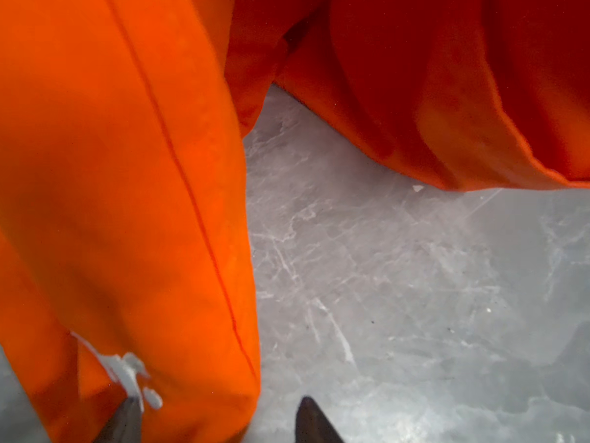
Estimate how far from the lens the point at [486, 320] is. 16.4 cm
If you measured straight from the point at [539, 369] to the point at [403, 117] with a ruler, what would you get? 11.3 cm
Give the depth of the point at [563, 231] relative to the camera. 20.0 cm
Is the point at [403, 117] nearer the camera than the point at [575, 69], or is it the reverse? The point at [575, 69]
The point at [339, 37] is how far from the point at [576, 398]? 16.8 cm
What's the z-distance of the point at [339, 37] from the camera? 14.4 cm
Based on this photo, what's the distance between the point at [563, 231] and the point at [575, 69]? 12.4 cm
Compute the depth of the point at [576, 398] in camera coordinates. 16.2 cm
